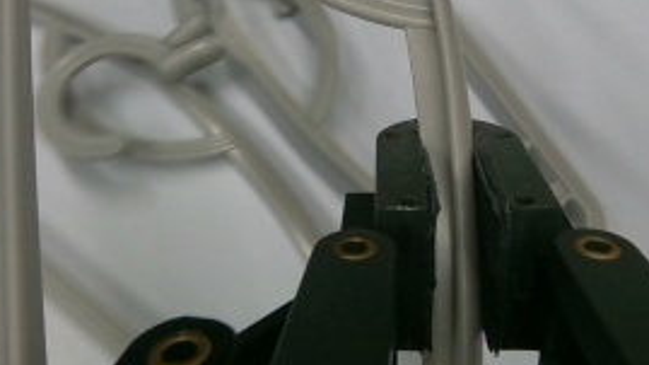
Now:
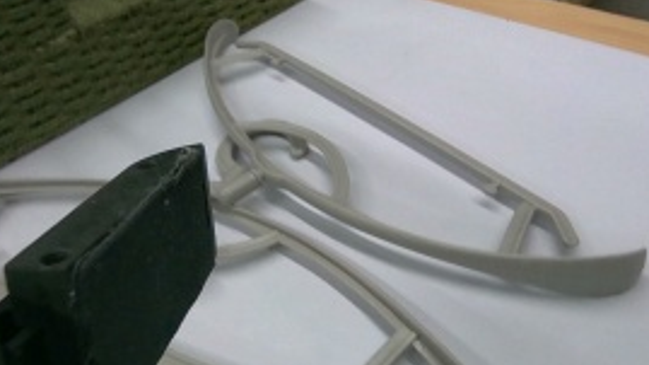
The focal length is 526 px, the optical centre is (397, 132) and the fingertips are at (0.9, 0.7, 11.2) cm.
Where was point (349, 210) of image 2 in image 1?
[319, 136]
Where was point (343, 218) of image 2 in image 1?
[316, 139]
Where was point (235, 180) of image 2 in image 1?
[189, 44]
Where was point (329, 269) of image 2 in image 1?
[279, 206]
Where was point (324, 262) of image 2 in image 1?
[275, 194]
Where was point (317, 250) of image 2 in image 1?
[275, 172]
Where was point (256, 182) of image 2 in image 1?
[214, 56]
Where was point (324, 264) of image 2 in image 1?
[274, 198]
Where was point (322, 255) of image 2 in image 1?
[278, 181]
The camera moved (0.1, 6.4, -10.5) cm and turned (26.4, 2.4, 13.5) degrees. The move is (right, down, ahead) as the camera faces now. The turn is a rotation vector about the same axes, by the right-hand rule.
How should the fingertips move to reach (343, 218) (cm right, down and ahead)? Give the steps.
Match in image 1: (316, 139)
Lens distortion: small
Corrected for the turn = (316, 139) rotated by (-26.4, -2.4, -13.5) degrees = (317, 426)
Parallax in y = 426 - 218 = 208 px
Pixels from centre = 426 - 132 = 294 px
Depth = (focal length × move down - pixels from centre × move ahead) / parallax = (526 × 6.4 - 294 × (-10.5)) / 208 = (3366.4 - (-3087)) / 208 = 6453.4 / 208 = 31.0 cm
Right of the camera = (x - centre x) × depth / focal length = (343 - 397) × 31.0 / 526 = -3.2 cm
Down from the camera = (y - centre y) × depth / focal length = (218 - 132) × 31.0 / 526 = 5.1 cm
From the fingertips = (right, down, depth) - fingertips = (-3.2, 5.1, 31.0) - (0.9, 0.7, 11.2) = (-4.1, 4.4, 19.8) cm
Between the fingers? no
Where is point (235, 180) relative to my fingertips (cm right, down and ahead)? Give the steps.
Match in image 1: (189, 44)
Lens distortion: small
Corrected for the turn = (189, 44) rotated by (-26.4, -2.4, -13.5) degrees = (165, 349)
Parallax in y = 349 - 180 = 169 px
Pixels from centre = 349 - 132 = 217 px
Depth = (focal length × move down - pixels from centre × move ahead) / parallax = (526 × 6.4 - 217 × (-10.5)) / 169 = (3366.4 - (-2278.5)) / 169 = 5644.9 / 169 = 33.4 cm
Right of the camera = (x - centre x) × depth / focal length = (235 - 397) × 33.4 / 526 = -10.3 cm
Down from the camera = (y - centre y) × depth / focal length = (180 - 132) × 33.4 / 526 = 3.0 cm
From the fingertips = (right, down, depth) - fingertips = (-10.3, 3.0, 33.4) - (0.9, 0.7, 11.2) = (-11.2, 2.3, 22.2) cm
Between the fingers? no
